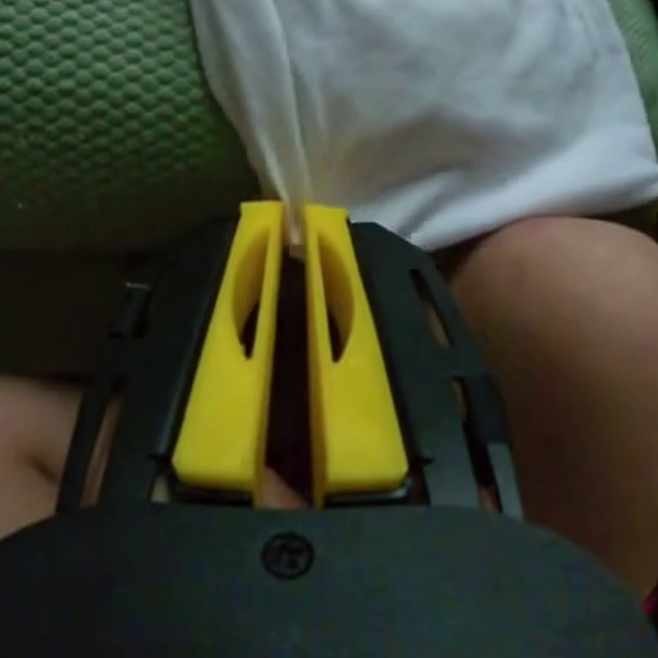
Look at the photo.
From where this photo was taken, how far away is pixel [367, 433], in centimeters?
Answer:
Around 7.5 centimeters.
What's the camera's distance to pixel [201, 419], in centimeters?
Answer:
Around 7.3 centimeters.
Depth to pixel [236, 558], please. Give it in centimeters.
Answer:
Around 5.4 centimeters.
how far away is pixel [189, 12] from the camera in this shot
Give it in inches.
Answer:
Around 5.7 inches.
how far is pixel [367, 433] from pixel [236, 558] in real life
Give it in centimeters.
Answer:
Around 3.1 centimeters.
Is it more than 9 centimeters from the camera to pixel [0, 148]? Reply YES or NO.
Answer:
YES.
